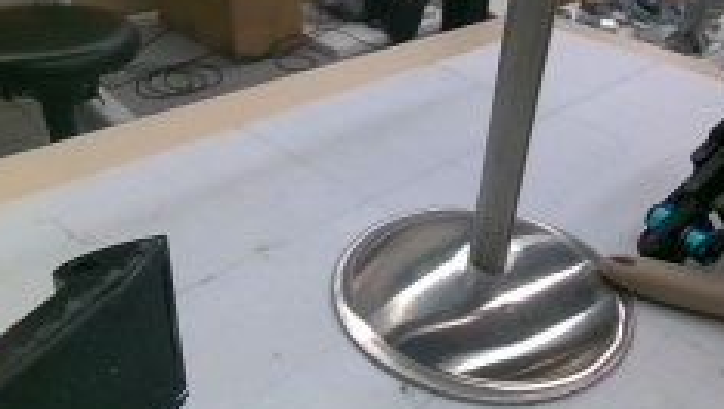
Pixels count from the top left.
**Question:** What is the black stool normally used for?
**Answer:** Sitting on

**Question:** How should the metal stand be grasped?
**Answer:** By its upright pole

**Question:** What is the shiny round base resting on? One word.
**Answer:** Table

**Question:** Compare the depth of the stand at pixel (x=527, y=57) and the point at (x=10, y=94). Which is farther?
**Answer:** The point at (x=10, y=94)

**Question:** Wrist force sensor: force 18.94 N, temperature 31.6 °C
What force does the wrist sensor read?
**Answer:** The wrist sensor reads a force of 18.94 N.

